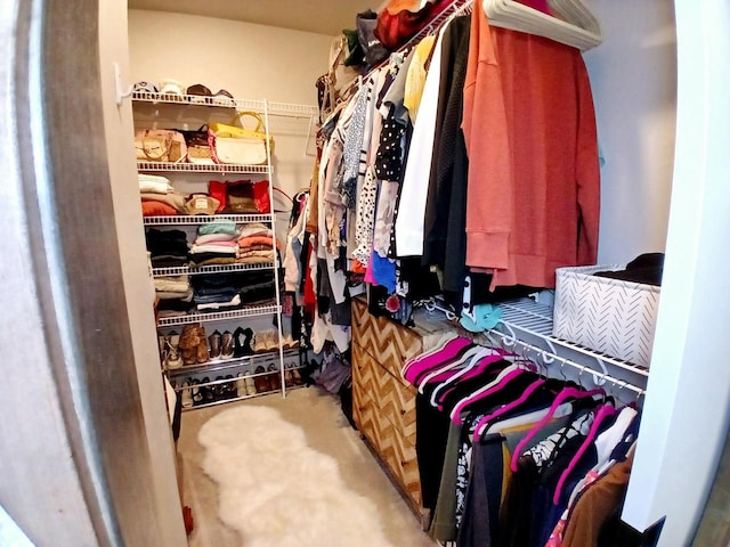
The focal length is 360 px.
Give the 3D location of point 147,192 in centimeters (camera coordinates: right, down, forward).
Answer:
(-125, -47, 207)

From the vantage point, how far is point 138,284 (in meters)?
0.74

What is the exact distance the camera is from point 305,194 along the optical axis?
246 cm

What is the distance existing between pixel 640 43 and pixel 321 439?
219 cm

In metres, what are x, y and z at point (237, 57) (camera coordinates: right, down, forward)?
(-0.86, -1.46, 2.43)

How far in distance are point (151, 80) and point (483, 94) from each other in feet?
7.65

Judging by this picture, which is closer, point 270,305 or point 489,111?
point 489,111

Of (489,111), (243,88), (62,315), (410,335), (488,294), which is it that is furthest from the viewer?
(243,88)

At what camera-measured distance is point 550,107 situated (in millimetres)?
1020

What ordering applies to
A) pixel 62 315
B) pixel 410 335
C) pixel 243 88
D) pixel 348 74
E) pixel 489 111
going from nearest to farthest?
1. pixel 62 315
2. pixel 489 111
3. pixel 410 335
4. pixel 348 74
5. pixel 243 88

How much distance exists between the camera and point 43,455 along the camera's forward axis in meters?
0.30

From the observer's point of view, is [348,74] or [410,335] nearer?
[410,335]

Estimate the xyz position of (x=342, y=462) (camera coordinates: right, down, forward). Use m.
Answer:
(-0.12, 0.98, 1.87)

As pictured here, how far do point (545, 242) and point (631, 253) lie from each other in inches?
12.1

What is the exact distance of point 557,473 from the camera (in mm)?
834

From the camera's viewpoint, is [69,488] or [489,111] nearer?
[69,488]

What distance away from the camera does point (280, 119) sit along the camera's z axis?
261cm

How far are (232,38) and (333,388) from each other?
2480 mm

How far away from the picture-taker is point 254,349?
2.57m

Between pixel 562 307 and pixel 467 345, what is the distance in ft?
1.51

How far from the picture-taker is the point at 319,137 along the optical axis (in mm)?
2166

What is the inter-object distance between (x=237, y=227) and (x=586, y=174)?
2.07m

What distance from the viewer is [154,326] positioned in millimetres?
893
